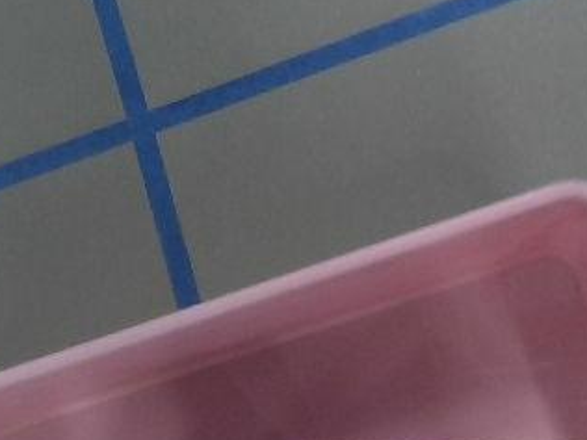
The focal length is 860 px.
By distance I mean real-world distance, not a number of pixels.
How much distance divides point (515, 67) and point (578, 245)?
7.5 cm

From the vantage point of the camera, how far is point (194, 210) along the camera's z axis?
0.362m

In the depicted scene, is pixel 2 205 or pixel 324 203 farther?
pixel 2 205

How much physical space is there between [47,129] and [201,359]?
12.2cm

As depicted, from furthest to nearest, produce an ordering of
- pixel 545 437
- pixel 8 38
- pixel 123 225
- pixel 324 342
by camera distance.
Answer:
pixel 8 38 > pixel 123 225 > pixel 324 342 > pixel 545 437

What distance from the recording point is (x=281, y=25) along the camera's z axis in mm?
359

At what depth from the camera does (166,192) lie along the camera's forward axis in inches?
14.42

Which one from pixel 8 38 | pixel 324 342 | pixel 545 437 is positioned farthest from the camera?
pixel 8 38

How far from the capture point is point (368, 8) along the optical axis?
1.146 ft

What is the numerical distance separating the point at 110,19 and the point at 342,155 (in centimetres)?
12.2

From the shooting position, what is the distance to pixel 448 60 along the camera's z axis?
1.109ft

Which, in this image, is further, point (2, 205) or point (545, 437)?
point (2, 205)

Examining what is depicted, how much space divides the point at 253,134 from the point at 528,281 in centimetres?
12.7

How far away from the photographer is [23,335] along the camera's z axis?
0.377 metres

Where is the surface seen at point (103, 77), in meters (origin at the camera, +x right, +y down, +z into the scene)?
(-0.082, -0.062, 0.379)

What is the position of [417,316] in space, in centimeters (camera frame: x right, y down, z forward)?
(4.7, 3.7, 32.8)

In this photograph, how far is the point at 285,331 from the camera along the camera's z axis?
34.3cm

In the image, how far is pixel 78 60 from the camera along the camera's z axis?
38.3 cm

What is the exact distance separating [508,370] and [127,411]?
0.152 meters

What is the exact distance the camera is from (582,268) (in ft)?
1.029

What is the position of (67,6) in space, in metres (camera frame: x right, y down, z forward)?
(-0.099, -0.095, 0.387)

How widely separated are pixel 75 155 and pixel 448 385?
18.5 cm

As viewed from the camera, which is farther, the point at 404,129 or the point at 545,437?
the point at 404,129
